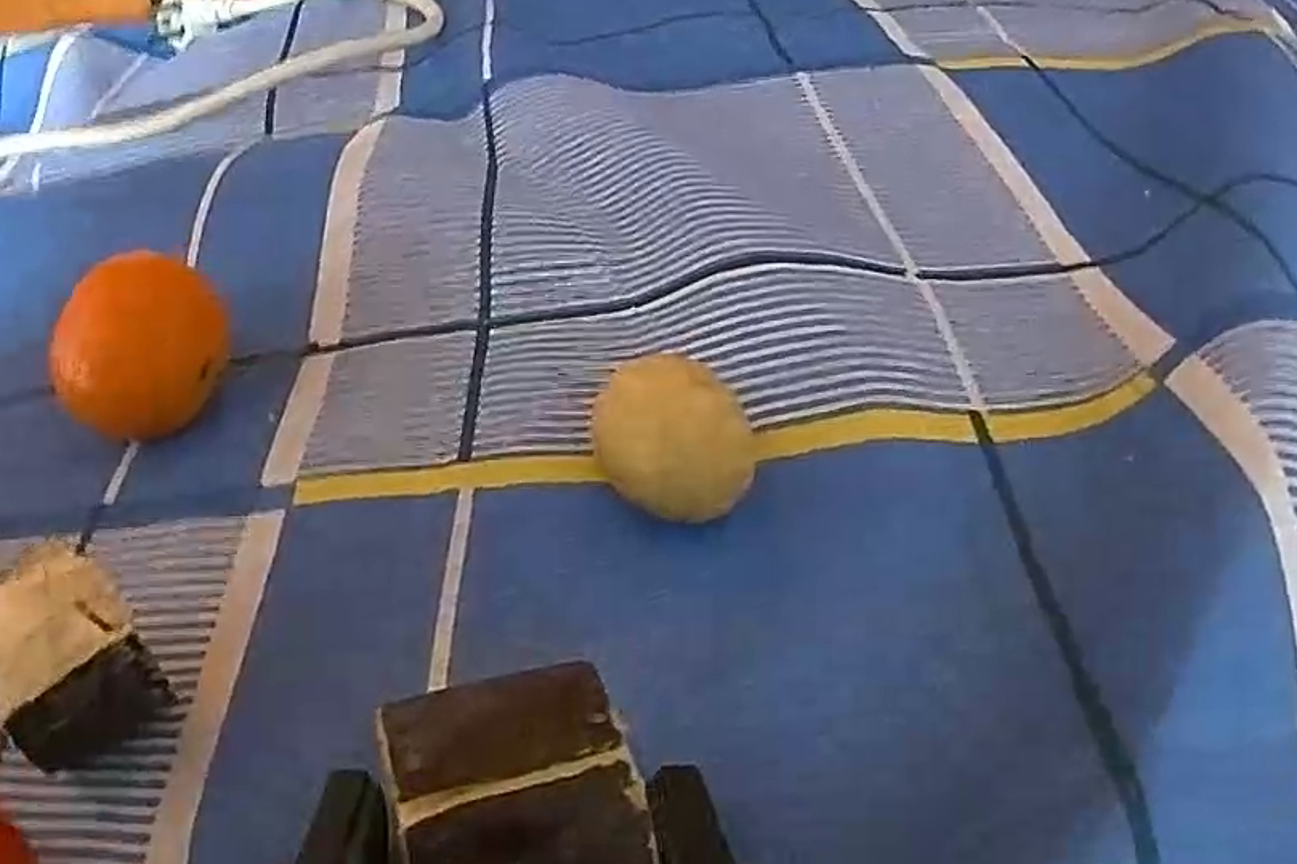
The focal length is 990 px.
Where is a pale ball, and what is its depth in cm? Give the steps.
Position in the image: (675, 436)
Edge pixels: (605, 381), (742, 499)
Size in pixels = sqrt((742 - 605)**2 + (499 - 381)**2) = 181 px
Actual size ~ 2.9 cm
Distance = focal length * actual size / size in pixels = 990 * 2.9 / 181 = 15.9 cm
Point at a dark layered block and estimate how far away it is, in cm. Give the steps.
Position in the image: (515, 802)
Edge pixels: (391, 834), (642, 779)
Size in pixels = sqrt((642 - 391)**2 + (834 - 779)**2) = 257 px
Actual size ~ 2.7 cm
Distance = focal length * actual size / size in pixels = 990 * 2.7 / 257 = 10.4 cm
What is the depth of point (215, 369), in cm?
19.6
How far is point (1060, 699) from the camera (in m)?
0.115
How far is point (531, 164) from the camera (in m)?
0.242
